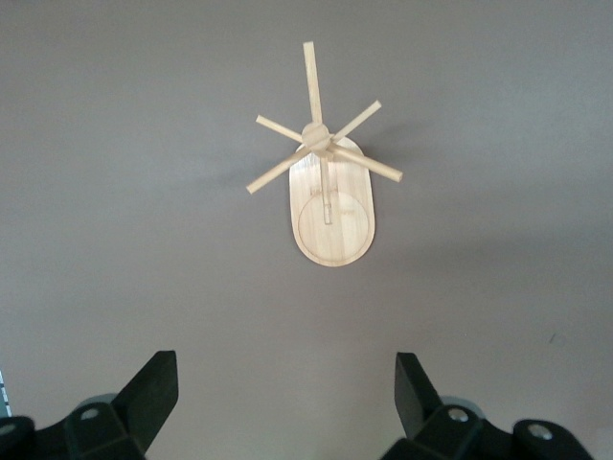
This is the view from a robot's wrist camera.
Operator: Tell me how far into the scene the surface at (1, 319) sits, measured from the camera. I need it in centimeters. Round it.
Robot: 71 centimeters
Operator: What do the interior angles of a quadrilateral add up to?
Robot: The interior angles of a quadrilateral add up to 360 degrees.
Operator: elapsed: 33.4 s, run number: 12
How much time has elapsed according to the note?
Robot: The note says 33.4 s have elapsed.
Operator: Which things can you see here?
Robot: I can see a light wooden stand with several pegs, a plain grey surface, and two black gripper fingers.
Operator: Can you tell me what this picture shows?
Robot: It shows a pale wooden stand with pegs radiating from its top, resting on a grey surface, with a black gripper's two fingers at the bottom edge.
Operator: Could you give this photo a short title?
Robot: Wooden peg stand on grey
